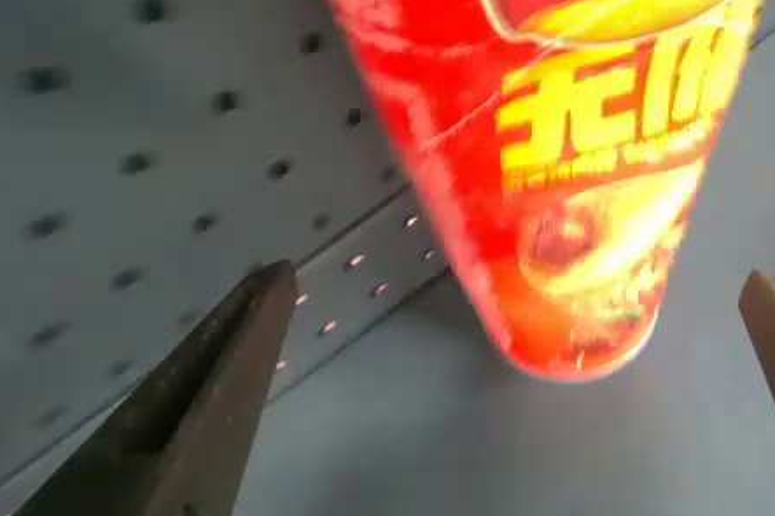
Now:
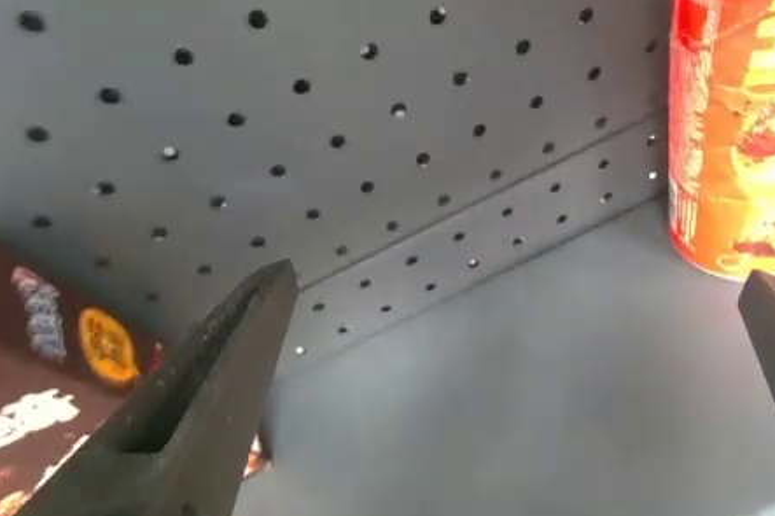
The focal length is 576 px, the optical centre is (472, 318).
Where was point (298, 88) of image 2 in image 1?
out of view
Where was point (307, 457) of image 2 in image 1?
out of view
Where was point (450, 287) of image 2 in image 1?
hidden
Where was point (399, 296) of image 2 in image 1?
hidden
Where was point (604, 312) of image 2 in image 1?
[426, 446]
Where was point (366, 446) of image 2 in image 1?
out of view
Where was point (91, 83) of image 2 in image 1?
out of view
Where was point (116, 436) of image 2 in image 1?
on the gripper
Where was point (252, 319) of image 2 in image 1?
on the gripper
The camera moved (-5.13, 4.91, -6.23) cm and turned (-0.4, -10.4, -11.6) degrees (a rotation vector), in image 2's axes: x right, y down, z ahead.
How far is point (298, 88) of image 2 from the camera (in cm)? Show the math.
Match in image 1: out of view, so can't triangulate
Depth by eye ≈ 18.9 cm
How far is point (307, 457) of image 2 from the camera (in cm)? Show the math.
Match in image 1: out of view, so can't triangulate
Depth by eye ≈ 28.3 cm
